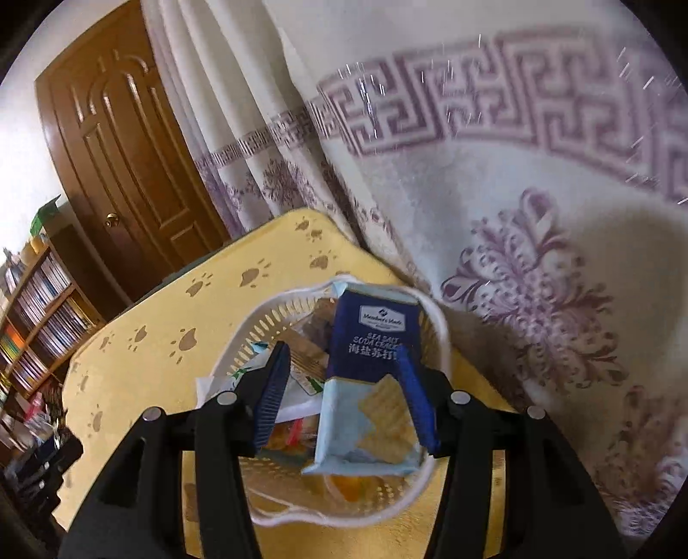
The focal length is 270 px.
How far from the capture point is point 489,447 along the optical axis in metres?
0.05

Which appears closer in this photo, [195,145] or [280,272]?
[280,272]

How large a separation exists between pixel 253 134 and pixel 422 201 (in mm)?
519

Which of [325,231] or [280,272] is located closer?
[280,272]

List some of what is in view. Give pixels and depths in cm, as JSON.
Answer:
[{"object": "blue cracker pack", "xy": [370, 379], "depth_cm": 13.4}, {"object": "patterned curtain", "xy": [516, 215], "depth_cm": 10.6}, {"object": "basket", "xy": [434, 318], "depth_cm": 16.2}]

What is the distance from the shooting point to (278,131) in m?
0.29

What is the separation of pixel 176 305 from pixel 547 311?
0.52 meters

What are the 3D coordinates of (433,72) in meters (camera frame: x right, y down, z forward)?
(0.043, -0.098, 0.090)

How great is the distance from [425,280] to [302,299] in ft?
0.34

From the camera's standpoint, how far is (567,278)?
0.09 metres

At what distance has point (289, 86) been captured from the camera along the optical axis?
25.8 centimetres

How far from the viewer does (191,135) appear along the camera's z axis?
2.362ft

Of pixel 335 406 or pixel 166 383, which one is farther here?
pixel 166 383

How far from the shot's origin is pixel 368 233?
333mm

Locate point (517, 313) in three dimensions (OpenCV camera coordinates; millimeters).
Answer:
(116, 21, 146)

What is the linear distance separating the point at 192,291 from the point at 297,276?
0.23m

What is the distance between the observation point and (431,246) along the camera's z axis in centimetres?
15.2

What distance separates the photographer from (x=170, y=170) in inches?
38.45
